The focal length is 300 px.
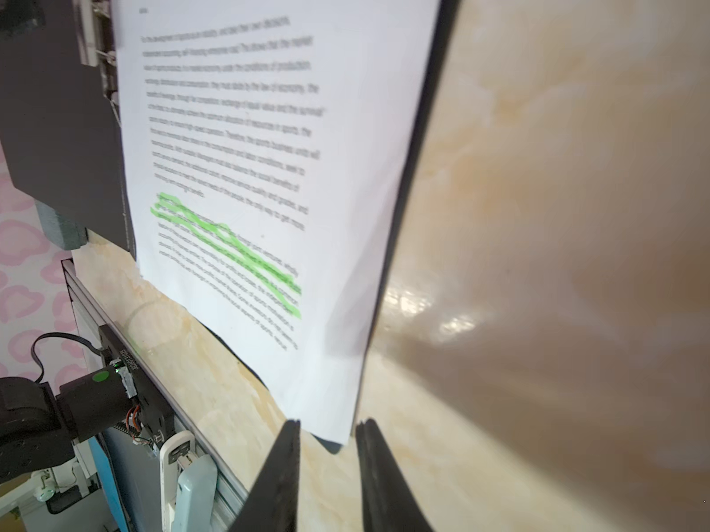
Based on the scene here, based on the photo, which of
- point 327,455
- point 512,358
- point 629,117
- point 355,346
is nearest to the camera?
point 629,117

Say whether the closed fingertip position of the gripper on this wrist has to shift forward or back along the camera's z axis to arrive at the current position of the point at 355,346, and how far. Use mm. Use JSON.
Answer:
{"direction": "forward", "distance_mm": 28}

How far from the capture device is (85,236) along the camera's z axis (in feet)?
1.116

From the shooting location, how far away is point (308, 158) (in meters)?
0.110

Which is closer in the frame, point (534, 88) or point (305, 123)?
point (534, 88)

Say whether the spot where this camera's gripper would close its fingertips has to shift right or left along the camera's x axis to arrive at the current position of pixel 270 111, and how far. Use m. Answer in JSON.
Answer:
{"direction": "left", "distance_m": 0.024}

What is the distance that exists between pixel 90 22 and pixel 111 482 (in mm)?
755

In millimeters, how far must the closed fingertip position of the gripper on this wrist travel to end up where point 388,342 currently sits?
39

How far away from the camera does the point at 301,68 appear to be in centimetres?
10.3

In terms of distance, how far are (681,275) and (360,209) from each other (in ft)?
0.252

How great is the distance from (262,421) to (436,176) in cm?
17.4

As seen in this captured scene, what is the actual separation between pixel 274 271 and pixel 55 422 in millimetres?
316

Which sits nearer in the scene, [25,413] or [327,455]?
[327,455]

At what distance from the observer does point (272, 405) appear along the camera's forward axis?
0.573 ft

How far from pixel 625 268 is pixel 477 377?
0.154ft

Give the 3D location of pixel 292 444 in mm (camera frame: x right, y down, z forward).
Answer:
(-17, 46, 80)

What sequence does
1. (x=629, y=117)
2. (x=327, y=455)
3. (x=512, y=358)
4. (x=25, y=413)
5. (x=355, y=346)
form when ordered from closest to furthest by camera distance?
(x=629, y=117) → (x=512, y=358) → (x=355, y=346) → (x=327, y=455) → (x=25, y=413)

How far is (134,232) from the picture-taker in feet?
0.764

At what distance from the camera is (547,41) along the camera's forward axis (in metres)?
0.071

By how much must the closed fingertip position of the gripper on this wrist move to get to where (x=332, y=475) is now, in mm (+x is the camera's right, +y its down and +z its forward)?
(-2, 52, 61)

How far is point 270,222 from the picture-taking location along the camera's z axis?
133 mm

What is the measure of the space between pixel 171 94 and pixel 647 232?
0.203m

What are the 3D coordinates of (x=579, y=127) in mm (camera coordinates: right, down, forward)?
(50, -29, 72)

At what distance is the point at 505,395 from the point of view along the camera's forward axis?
0.312 ft

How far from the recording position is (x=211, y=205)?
6.22 inches

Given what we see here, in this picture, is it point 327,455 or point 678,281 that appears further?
point 327,455

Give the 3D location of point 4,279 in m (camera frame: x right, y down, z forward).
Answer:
(-0.573, 0.020, 0.433)
